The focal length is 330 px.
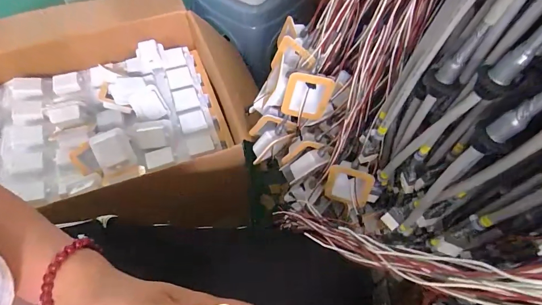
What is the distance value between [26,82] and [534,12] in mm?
883

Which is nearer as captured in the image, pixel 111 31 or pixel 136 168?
pixel 136 168

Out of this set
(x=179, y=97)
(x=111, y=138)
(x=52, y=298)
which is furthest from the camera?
(x=179, y=97)

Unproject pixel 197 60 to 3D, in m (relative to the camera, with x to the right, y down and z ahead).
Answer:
(-0.189, -0.237, 0.836)

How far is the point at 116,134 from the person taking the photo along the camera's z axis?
0.62 m

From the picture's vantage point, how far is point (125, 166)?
619mm

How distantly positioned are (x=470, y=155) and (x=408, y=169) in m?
0.08

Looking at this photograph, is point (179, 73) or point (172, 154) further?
point (179, 73)

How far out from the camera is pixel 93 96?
0.75 m

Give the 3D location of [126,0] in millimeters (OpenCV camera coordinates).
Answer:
(-377, -396, 854)

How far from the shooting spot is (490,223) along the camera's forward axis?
0.33 m

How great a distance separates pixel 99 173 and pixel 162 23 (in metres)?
0.38

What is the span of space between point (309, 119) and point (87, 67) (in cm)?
57.5

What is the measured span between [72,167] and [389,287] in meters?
0.64

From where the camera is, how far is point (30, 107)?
2.309 ft

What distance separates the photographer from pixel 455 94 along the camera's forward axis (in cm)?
30.4

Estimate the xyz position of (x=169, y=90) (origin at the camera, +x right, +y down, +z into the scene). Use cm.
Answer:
(-23.7, -14.3, 75.7)

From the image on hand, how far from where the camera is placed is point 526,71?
24.3 centimetres

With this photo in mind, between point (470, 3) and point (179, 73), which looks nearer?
point (470, 3)

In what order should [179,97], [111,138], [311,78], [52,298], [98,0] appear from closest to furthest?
[52,298], [311,78], [111,138], [179,97], [98,0]

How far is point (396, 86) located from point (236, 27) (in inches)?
24.36

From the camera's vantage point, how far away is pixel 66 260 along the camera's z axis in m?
0.26

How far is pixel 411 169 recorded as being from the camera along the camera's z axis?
39.0 centimetres
